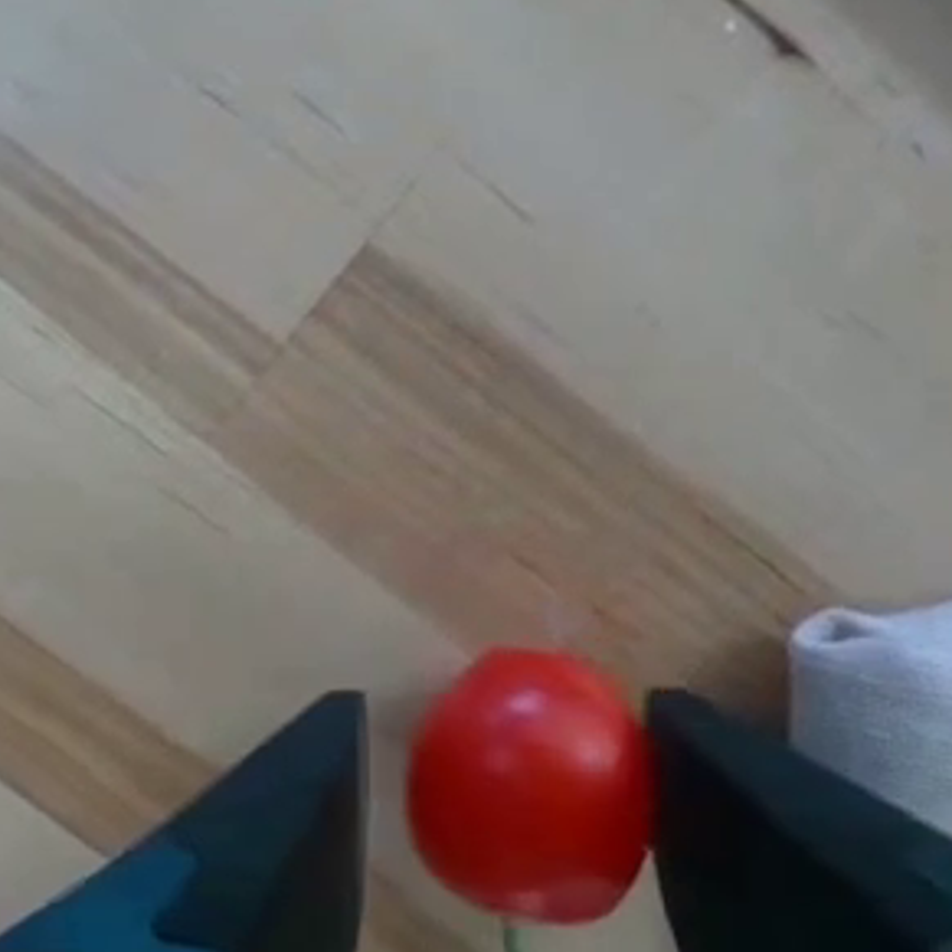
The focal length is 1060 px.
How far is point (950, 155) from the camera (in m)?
0.100
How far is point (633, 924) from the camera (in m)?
0.119
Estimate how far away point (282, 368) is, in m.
0.102
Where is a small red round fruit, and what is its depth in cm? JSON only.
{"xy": [534, 767], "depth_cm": 9.5}
